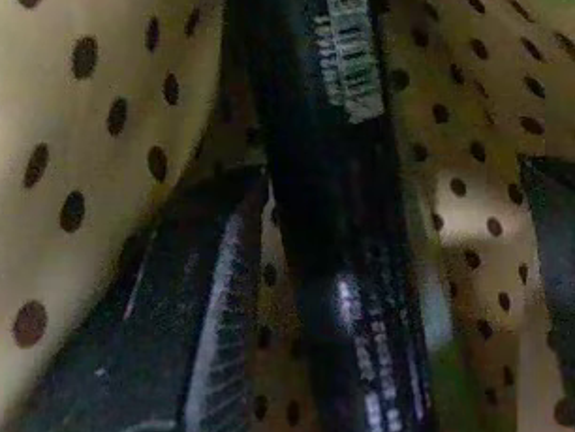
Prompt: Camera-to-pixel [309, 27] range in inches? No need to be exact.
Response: 4 in

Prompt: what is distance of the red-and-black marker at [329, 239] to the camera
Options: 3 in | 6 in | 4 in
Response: 4 in

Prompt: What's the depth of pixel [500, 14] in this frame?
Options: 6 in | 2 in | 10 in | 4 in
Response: 4 in

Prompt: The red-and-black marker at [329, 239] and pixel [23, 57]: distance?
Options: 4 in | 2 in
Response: 2 in

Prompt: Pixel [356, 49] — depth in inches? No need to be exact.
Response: 4 in

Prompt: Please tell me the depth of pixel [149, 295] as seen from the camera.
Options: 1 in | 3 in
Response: 3 in

